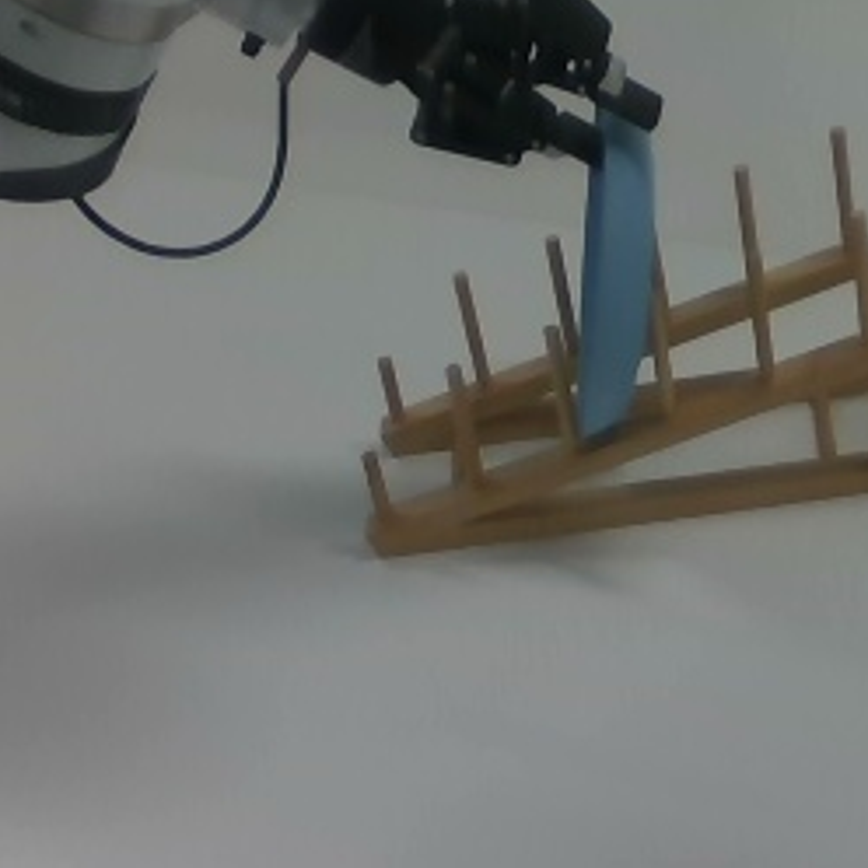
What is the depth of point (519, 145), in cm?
110.3
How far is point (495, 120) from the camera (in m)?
1.077
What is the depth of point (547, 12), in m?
1.016
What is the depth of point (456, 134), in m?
1.098
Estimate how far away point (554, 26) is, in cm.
102.2
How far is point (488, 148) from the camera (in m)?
1.102
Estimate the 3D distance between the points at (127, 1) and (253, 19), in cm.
11.2
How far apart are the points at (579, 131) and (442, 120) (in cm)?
7.1
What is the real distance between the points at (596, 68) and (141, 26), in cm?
23.3
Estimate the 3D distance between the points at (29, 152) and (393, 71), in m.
0.182
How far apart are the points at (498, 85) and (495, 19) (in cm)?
4.5
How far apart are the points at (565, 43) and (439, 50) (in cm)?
6.7
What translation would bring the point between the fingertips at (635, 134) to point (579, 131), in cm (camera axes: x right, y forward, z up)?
-2.9, 0.8, 0.3
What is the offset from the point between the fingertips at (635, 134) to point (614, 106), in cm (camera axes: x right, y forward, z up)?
-1.0, -3.1, 1.1
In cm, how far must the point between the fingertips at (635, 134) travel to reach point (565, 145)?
3.6
